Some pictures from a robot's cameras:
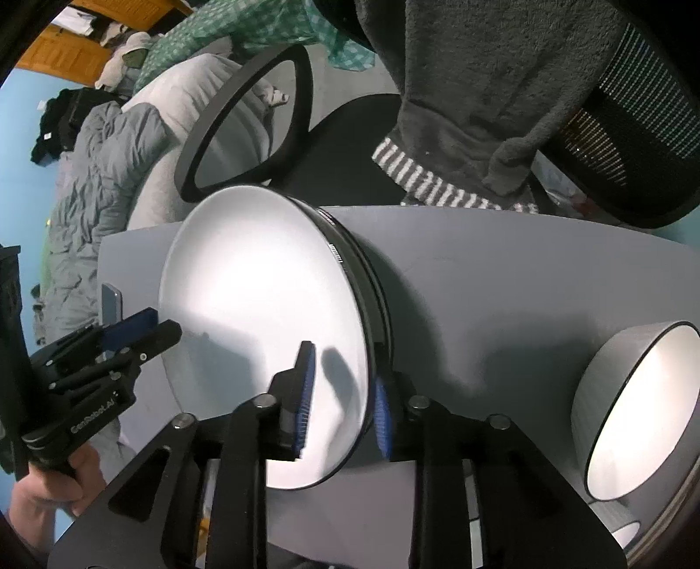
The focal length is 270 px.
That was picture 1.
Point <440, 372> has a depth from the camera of 14 centimetres.
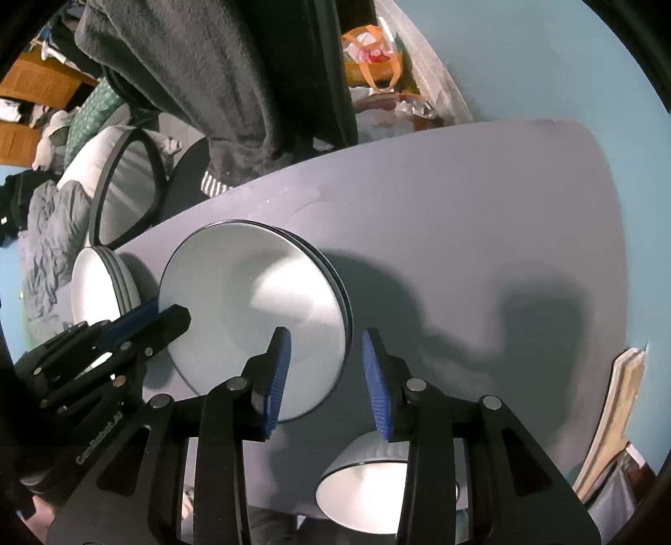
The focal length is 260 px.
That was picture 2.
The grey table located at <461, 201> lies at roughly 16 centimetres from the camera.
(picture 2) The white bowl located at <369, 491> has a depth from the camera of 12 centimetres.
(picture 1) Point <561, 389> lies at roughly 12 centimetres from the camera.
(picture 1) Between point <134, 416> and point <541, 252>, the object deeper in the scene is point <134, 416>.
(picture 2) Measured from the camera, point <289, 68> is 19 centimetres away.
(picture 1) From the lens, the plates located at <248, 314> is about 16 centimetres away.
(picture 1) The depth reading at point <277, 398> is 8 centimetres.
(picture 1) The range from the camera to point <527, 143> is 21 centimetres.
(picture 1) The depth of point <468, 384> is 14 centimetres.
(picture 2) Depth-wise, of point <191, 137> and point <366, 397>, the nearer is point <366, 397>.
